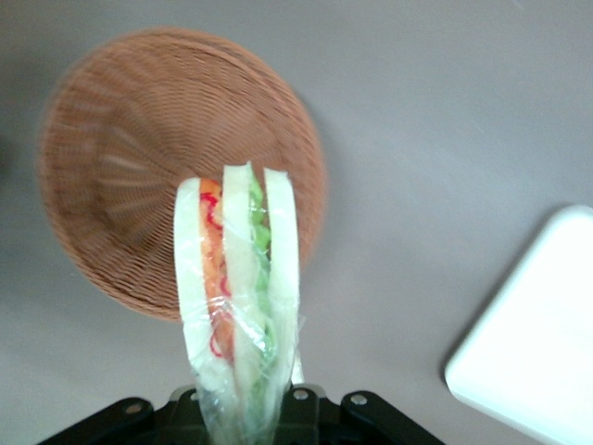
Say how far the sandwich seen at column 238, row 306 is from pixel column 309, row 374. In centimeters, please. 38.0 centimeters
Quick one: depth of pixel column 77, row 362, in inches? 18.5 inches
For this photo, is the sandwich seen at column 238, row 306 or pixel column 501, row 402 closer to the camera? the sandwich seen at column 238, row 306
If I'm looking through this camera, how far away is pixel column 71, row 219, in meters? 0.386 meters
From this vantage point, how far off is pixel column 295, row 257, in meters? 0.119 meters
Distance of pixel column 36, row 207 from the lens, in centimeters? 42.7 centimeters
